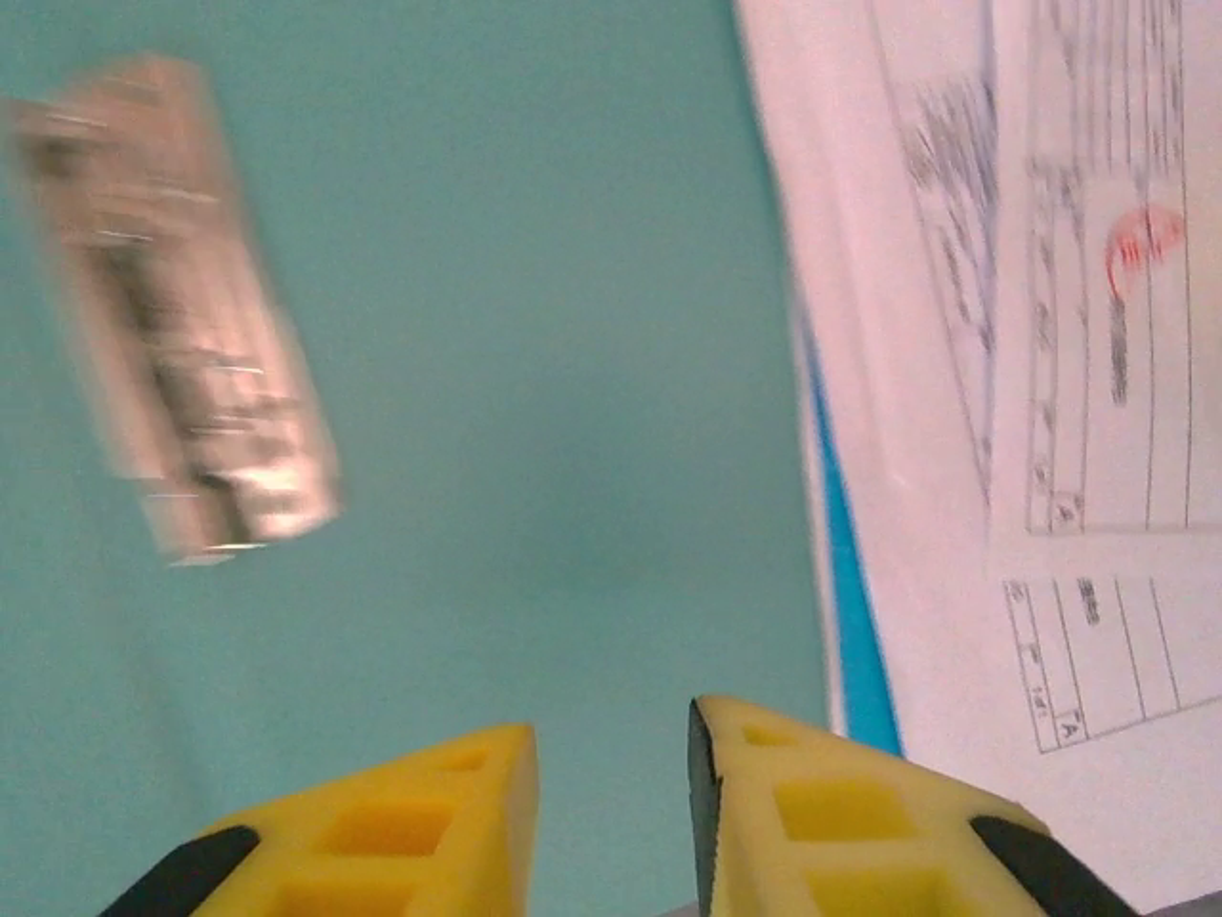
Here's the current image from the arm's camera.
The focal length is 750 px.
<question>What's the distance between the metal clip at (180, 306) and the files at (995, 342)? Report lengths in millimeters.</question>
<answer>171</answer>
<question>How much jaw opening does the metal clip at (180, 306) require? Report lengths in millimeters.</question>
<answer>42</answer>
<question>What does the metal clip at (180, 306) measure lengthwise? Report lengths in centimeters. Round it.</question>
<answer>10</answer>
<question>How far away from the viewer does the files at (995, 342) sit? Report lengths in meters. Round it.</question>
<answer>0.16</answer>
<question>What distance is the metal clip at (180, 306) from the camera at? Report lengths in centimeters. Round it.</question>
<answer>15</answer>
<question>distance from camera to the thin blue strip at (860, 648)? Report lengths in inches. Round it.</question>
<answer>6</answer>
